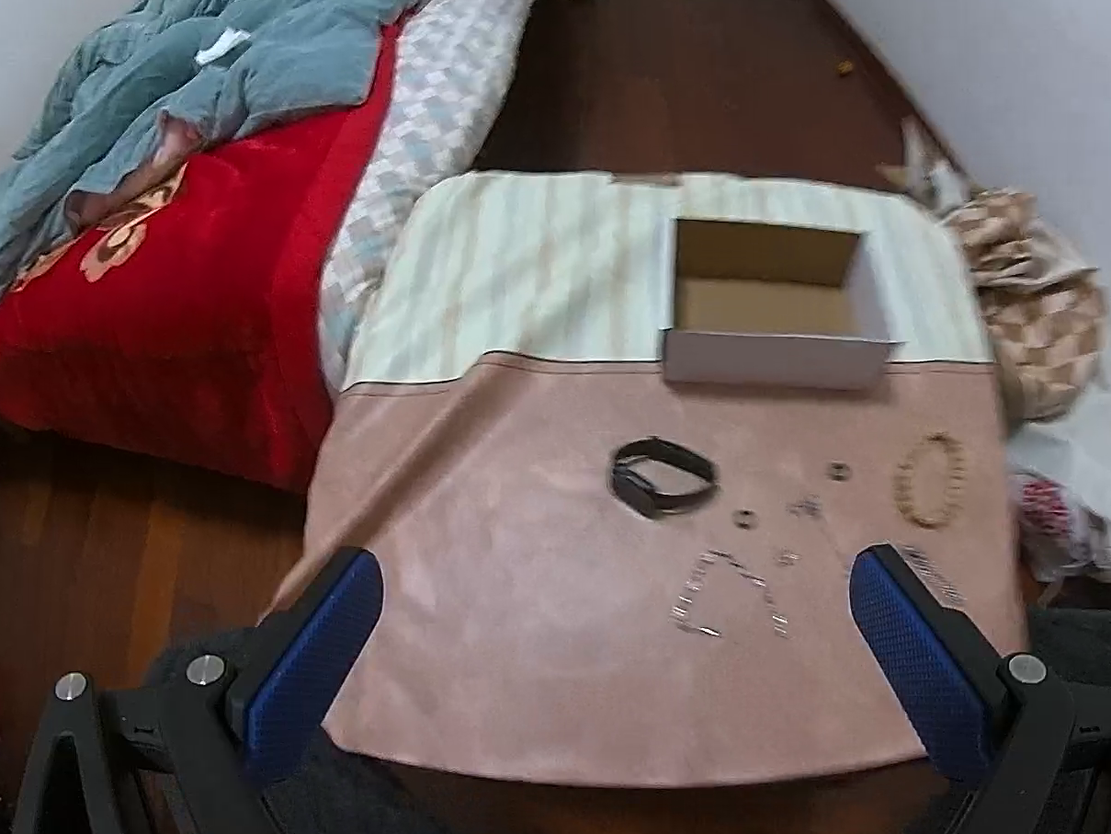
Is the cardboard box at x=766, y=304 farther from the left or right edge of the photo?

left

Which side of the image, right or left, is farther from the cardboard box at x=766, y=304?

left

